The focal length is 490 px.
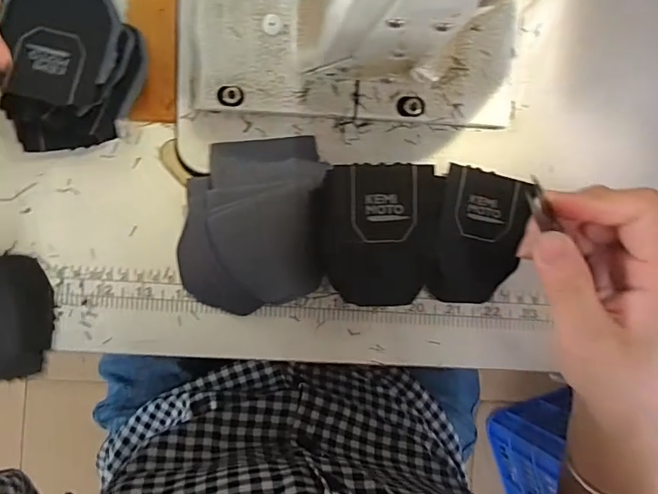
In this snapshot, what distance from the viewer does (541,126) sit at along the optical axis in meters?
0.339

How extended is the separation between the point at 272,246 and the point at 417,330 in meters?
0.112

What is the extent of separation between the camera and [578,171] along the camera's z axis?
0.346 m

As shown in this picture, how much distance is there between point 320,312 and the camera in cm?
31.8

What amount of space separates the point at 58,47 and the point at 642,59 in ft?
1.180

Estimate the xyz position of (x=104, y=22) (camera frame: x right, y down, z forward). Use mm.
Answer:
(-131, -130, 277)

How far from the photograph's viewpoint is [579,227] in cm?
26.5

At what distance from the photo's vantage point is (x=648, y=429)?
0.271m

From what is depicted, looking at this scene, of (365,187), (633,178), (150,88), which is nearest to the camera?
(365,187)

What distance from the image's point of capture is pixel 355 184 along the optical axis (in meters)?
0.271

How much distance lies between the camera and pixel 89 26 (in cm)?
27.4

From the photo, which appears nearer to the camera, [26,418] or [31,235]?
[31,235]

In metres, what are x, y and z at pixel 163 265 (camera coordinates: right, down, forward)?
(-0.108, 0.012, 0.305)

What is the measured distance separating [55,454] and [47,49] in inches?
38.89

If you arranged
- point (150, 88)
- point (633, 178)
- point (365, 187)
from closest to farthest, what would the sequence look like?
point (365, 187)
point (150, 88)
point (633, 178)

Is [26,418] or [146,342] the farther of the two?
[26,418]

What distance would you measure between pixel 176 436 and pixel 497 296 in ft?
0.805

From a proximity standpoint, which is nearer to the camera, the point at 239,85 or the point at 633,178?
the point at 239,85

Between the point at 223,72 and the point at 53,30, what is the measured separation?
9.8cm

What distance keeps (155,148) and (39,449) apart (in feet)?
3.096

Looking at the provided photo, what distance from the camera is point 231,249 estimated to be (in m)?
0.289

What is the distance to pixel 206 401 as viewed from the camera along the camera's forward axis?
39.1 centimetres

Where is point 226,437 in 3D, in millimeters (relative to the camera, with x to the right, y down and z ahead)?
(-78, 145, 355)
